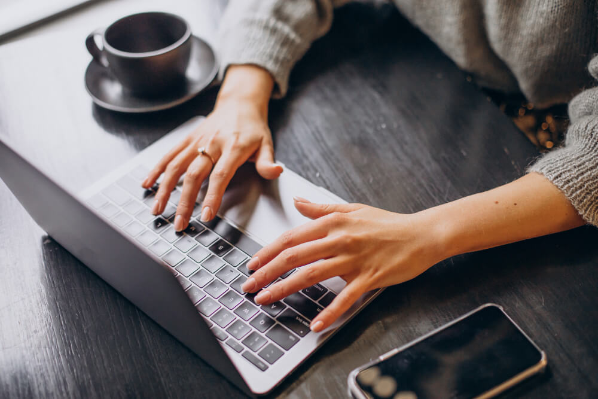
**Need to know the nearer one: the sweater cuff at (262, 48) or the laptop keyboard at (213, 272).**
The laptop keyboard.

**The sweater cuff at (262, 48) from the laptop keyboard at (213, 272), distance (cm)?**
30.4 cm.

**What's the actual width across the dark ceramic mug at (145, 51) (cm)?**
9.2 cm.

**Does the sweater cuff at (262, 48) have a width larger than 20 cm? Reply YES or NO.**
NO.

